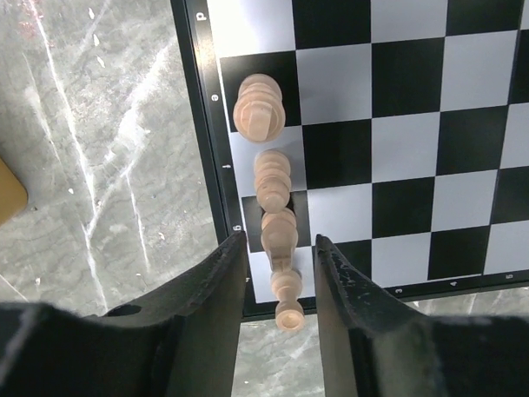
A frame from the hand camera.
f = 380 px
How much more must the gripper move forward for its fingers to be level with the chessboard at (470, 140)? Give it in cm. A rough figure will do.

Around 5 centimeters.

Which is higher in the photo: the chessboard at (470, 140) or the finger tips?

The chessboard at (470, 140).

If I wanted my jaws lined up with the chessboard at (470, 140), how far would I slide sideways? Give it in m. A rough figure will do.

Right 0.09 meters.

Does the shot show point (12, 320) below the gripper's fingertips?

Yes.

